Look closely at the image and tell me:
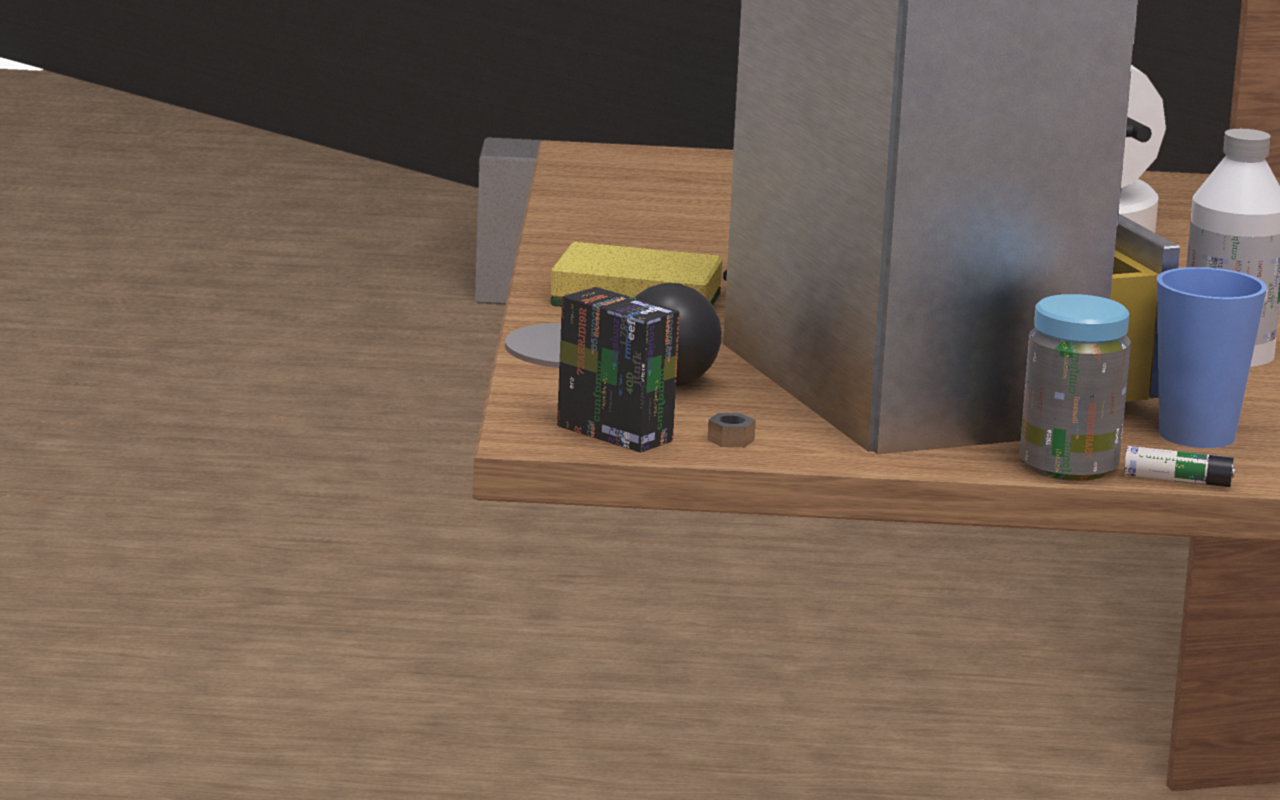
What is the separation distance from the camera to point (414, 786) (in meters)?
4.098

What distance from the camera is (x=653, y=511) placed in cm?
495.3

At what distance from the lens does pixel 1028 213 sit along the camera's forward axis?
91.92 inches

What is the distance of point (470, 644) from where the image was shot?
449.0 cm

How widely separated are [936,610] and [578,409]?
2.356 meters

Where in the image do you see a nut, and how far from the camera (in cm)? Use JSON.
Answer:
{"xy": [731, 430], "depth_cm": 234.4}

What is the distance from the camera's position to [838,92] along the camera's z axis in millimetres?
2349

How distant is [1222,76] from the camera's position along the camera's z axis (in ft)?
17.832

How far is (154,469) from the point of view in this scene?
5.020 meters

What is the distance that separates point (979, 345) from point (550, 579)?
2388 millimetres

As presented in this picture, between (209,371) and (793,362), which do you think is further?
(209,371)

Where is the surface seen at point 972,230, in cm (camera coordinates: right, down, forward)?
(20.3, -10.4, 232.3)

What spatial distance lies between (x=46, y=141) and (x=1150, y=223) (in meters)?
4.038

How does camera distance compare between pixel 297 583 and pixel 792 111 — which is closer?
pixel 792 111

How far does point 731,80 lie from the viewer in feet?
19.757

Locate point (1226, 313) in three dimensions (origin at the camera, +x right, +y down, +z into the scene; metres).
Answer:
(0.362, -0.053, 2.350)

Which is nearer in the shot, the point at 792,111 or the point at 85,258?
the point at 792,111

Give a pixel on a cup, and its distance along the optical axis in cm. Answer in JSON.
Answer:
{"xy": [1205, 352], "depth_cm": 236.1}

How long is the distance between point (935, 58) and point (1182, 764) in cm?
202.4
